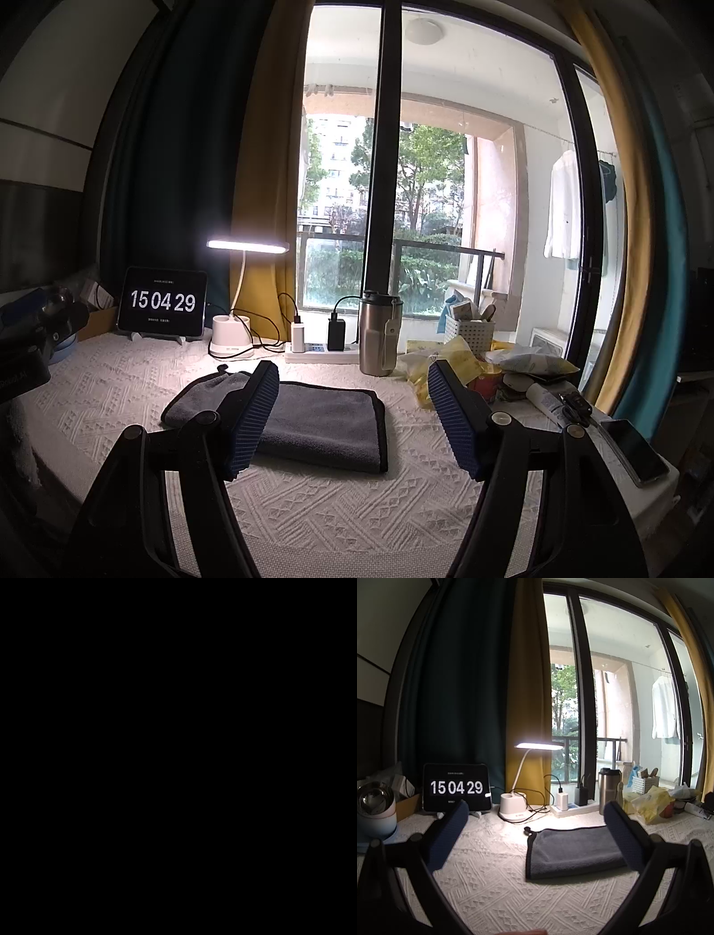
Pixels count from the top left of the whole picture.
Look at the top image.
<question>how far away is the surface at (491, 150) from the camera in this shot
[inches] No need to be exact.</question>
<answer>77 in</answer>
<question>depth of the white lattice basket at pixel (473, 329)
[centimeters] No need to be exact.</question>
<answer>56 cm</answer>
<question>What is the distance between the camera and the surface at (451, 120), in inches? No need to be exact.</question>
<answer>62 in</answer>
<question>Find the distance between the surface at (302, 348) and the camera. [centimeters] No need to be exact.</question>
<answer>58 cm</answer>
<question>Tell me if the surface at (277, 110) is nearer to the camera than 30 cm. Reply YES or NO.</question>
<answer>NO</answer>
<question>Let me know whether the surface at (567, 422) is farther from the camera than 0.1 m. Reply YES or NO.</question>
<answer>YES</answer>
